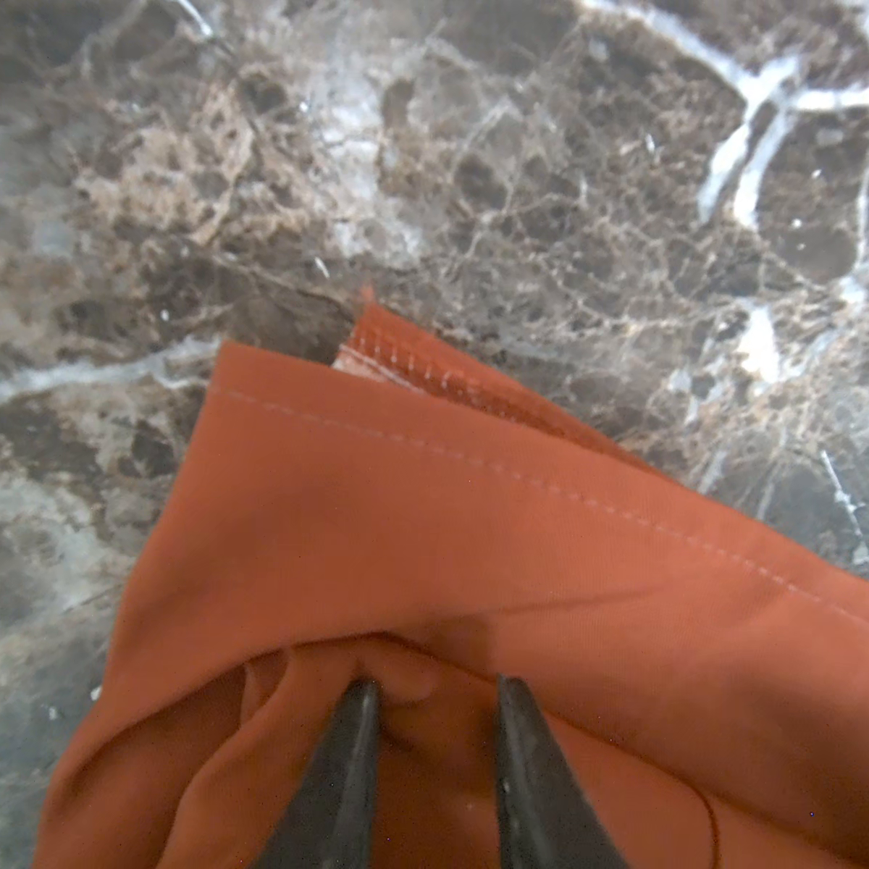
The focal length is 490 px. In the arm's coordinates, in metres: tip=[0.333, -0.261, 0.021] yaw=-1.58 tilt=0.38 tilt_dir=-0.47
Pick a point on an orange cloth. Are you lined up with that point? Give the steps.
Orange cloth: pixel (776, 662)
Going straight down, the gripper lands at: (435, 708)
Offset right in the picture ≈ 0.079 m
Offset up in the picture ≈ 0.000 m
Picture right, in the arm's axes = (cos(yaw), sin(yaw)) = (cos(-1.58), sin(-1.58)) = (-0.009, -1.000)
Picture up, in the arm's axes = (-sin(yaw), cos(yaw)) = (1.000, -0.009)
Move = offset right × picture right + offset up × picture up = 0.079 × (-0.009, -1.000) + 0.000 × (1.000, -0.009) = (-0.001, -0.079) m
New position = tip + move = (0.333, -0.261) + (-0.001, -0.079) = (0.332, -0.340) m
Length of the move = √((-0.001)² + (-0.079)²) = 0.079 m
Lined up (within 0.02 m)? 0.079 ≥ 0.02, so no
